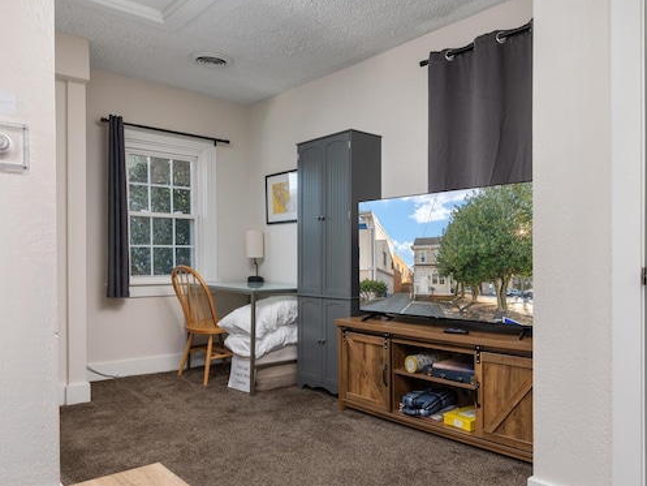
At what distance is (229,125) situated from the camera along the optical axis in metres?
5.22

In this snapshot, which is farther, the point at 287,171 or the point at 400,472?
the point at 287,171

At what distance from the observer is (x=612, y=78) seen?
179 cm

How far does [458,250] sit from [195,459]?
69.0 inches

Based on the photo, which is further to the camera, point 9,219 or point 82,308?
point 82,308

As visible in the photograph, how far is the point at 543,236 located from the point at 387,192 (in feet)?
6.32

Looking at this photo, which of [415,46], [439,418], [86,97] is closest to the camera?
[439,418]

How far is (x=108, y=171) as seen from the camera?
170 inches

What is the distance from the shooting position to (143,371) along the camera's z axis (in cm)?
449

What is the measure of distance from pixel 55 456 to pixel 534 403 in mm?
1865

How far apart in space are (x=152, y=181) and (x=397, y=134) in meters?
2.33

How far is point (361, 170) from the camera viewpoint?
3.71 metres

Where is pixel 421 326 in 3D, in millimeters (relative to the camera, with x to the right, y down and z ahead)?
(585, 500, 3079)

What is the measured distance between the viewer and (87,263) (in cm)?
434

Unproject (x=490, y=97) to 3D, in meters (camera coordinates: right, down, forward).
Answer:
(1.00, -0.87, 3.13)

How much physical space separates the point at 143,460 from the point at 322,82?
326cm

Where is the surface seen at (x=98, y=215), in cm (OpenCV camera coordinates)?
(-188, -22, 440)

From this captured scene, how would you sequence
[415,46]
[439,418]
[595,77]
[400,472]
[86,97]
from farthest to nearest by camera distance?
[86,97]
[415,46]
[439,418]
[400,472]
[595,77]

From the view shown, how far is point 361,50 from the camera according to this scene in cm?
393

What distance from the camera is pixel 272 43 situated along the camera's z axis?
3.84 m

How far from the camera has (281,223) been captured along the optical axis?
16.1 ft

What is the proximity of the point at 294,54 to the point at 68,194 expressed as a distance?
195 centimetres

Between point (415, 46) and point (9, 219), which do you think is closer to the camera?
point (9, 219)
